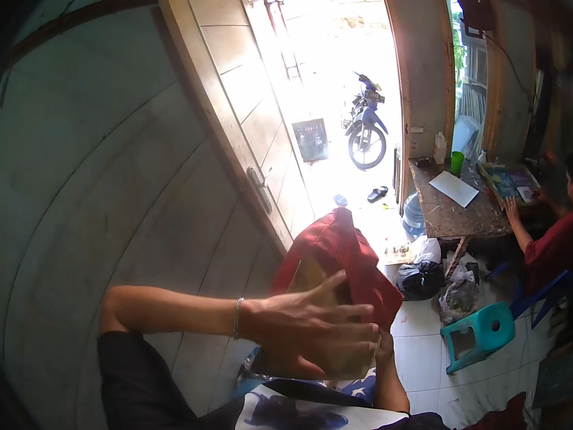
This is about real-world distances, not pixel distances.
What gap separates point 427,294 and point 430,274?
14.9cm

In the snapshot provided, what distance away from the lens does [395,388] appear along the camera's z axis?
14.68 inches

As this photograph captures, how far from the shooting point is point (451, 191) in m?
1.090

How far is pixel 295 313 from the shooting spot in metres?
0.250

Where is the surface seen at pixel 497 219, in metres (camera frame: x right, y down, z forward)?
(1.236, 0.026, 0.841)

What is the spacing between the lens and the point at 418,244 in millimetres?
1543

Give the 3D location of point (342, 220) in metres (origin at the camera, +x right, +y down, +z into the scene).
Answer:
(0.085, 0.009, 0.331)

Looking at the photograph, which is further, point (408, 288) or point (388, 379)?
point (408, 288)

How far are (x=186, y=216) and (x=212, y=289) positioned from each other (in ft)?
1.131

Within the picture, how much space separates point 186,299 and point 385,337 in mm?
523

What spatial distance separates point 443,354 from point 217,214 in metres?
1.665

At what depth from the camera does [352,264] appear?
29.9cm

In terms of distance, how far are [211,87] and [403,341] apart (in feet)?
5.673

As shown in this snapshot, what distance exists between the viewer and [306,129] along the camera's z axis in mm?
3041

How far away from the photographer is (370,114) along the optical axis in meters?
2.534

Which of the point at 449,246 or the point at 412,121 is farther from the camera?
the point at 449,246

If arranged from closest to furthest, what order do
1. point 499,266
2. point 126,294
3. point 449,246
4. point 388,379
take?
1. point 126,294
2. point 388,379
3. point 499,266
4. point 449,246

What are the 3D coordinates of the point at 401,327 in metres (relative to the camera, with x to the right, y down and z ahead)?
(0.774, 0.779, 1.207)

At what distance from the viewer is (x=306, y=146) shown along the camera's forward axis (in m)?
3.279

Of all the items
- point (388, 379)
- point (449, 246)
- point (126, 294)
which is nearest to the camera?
point (126, 294)

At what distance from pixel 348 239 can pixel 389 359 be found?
459 millimetres

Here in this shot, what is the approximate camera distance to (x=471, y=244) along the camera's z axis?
1306 mm

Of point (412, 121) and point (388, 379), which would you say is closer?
point (388, 379)
